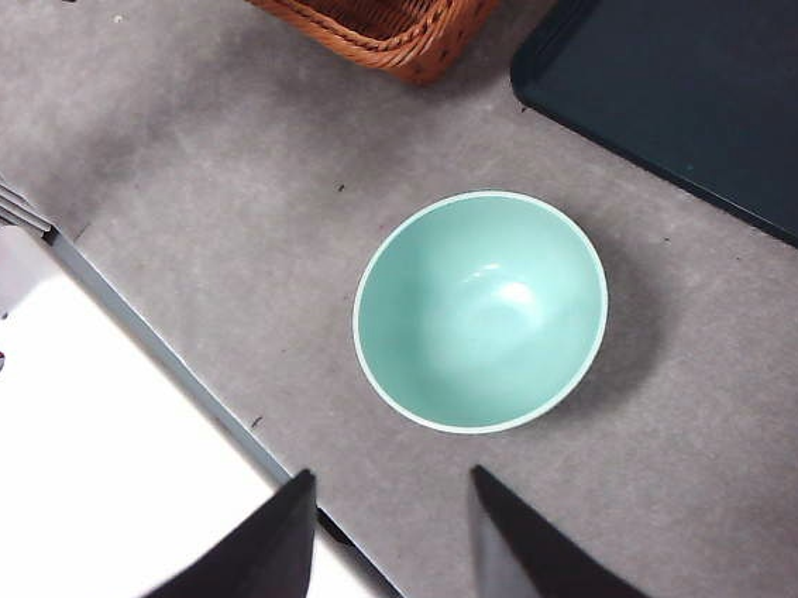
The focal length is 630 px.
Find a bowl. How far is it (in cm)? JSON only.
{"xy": [480, 309], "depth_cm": 35.1}
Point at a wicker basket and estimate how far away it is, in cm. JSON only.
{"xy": [410, 38], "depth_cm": 34.8}
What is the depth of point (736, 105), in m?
0.34
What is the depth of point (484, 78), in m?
0.40
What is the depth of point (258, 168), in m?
0.44
